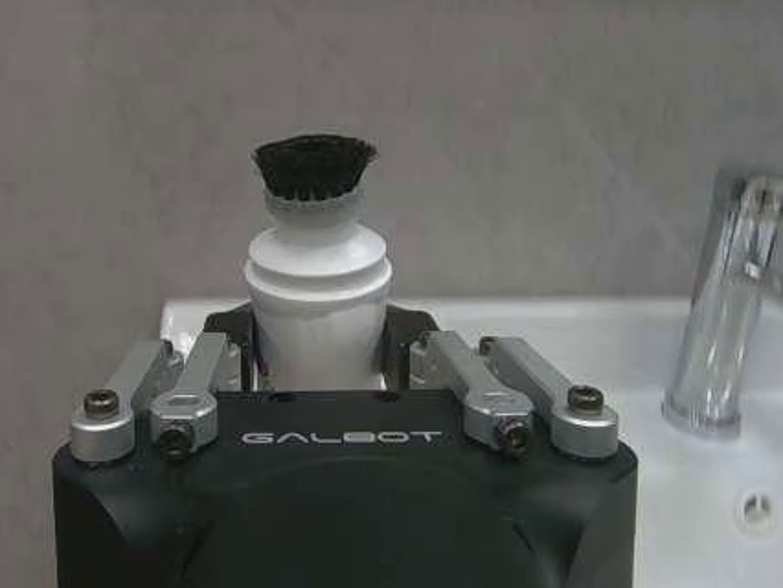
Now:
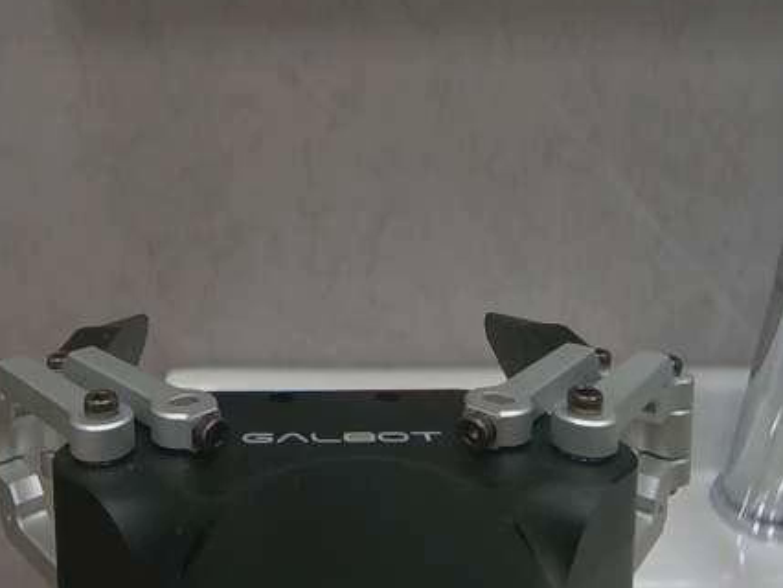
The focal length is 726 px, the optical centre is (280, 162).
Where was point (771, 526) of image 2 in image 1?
[714, 427]
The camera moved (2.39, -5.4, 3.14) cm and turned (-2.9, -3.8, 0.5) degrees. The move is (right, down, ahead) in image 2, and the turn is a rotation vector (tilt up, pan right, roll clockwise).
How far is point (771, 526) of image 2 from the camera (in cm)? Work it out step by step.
Match in image 1: (714, 427)
Lens distortion: small
Without the rotation = (714, 427) rotated by (2.9, 3.8, -0.5) degrees = (776, 392)
Shift in y = 392 − 526 = -134 px
Pixels from centre = 392 − 162 = 230 px
Depth = (focal length × move down − pixels from centre × move ahead) / shift = (726 × (-5.4) − 230 × 3.14) / (-134) = (-3920.4 − 722.2) / (-134) = -4642.6 / (-134) = 34.6 cm
